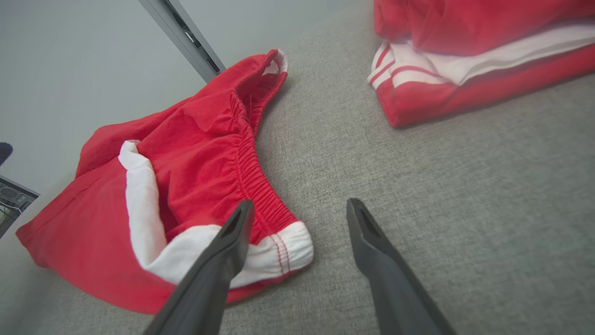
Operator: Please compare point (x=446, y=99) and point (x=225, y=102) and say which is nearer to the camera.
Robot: point (x=446, y=99)
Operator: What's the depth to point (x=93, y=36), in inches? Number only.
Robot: 20.4
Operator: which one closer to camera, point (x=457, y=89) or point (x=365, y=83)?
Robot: point (x=457, y=89)
